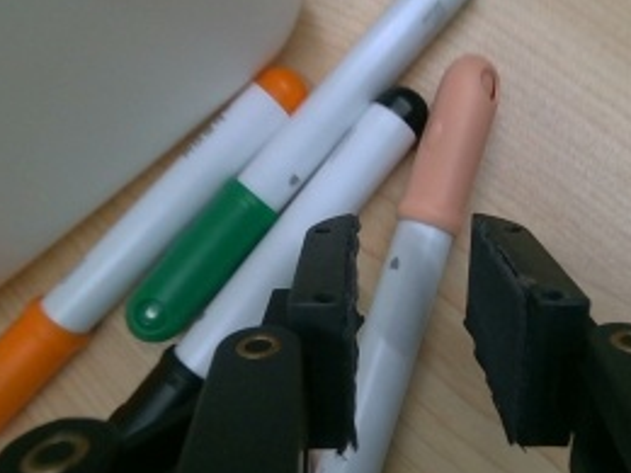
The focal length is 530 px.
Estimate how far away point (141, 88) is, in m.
0.113
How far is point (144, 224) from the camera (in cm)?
13.5
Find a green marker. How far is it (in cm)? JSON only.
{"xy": [340, 127], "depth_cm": 13.6}
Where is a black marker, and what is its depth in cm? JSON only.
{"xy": [348, 180], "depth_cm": 13.3}
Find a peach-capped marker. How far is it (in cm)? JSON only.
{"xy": [450, 149], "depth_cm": 13.0}
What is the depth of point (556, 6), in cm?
15.0
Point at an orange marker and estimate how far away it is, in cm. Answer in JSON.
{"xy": [156, 231], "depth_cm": 13.6}
